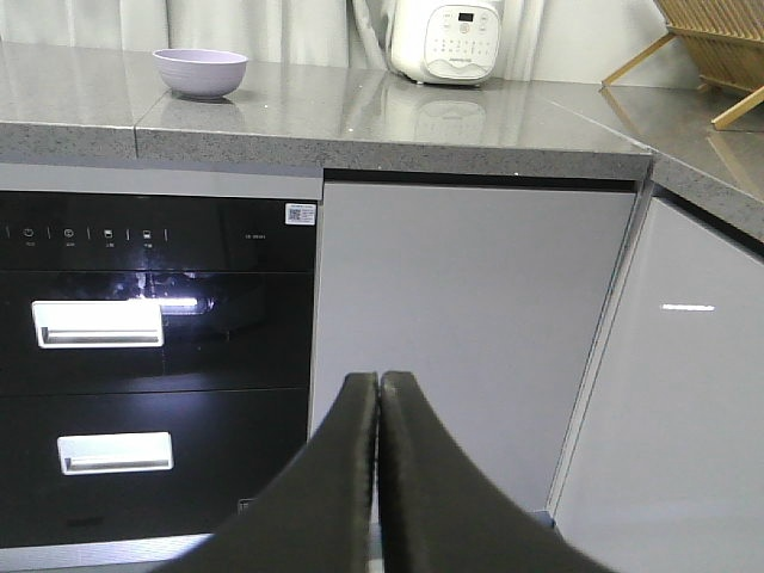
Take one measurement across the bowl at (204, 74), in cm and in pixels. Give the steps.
Actual size ≈ 11.6 cm
Opposite edges: (160, 74), (244, 74)
Apparent size = 244 - 160 = 84 px
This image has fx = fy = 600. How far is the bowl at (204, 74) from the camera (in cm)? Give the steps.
Distance from the camera = focal length * actual size / apparent size = 600 * 11.6 / 84 = 82.9 cm
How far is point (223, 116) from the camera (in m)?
0.813
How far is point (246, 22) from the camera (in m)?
1.279
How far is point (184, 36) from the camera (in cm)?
127.7
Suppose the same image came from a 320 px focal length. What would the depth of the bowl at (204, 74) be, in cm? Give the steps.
Distance from the camera = focal length * actual size / apparent size = 320 * 11.6 / 84 = 44.2 cm
